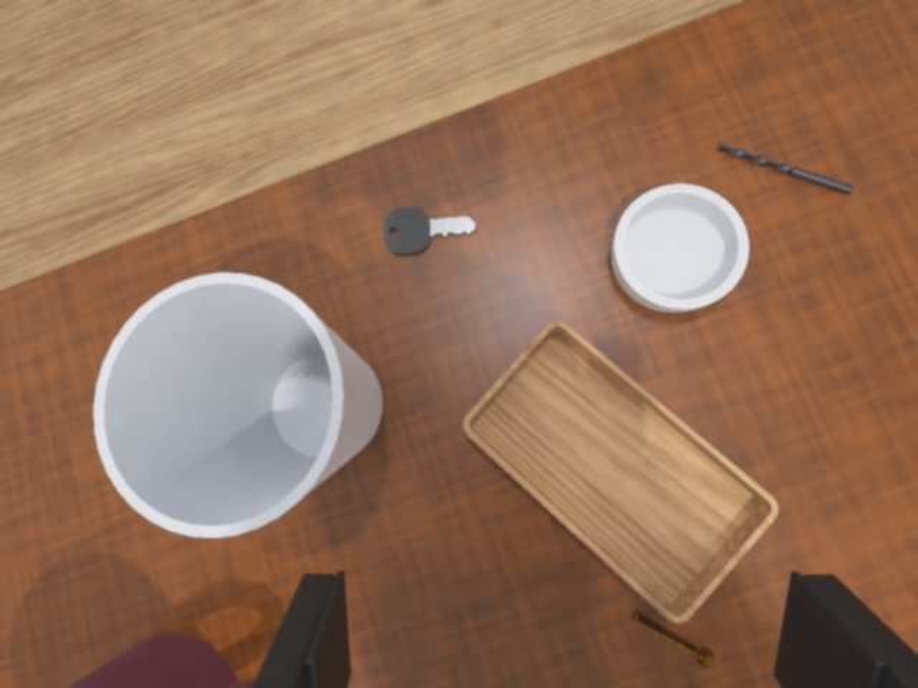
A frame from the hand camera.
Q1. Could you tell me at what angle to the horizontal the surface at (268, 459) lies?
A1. 82 degrees

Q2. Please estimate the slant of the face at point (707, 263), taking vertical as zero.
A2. 90 degrees

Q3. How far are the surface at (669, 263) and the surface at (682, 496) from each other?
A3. 10 cm

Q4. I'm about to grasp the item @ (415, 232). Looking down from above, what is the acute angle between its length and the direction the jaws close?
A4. 2 degrees

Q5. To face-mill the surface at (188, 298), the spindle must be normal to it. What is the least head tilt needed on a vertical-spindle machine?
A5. 81 degrees

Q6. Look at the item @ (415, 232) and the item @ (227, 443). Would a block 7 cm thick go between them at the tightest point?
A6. nope

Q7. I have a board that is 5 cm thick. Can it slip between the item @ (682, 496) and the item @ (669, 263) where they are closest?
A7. nope

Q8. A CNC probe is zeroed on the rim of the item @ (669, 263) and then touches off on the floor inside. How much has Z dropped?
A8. 1 cm

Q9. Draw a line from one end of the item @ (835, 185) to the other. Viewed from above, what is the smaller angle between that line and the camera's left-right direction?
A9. 23 degrees

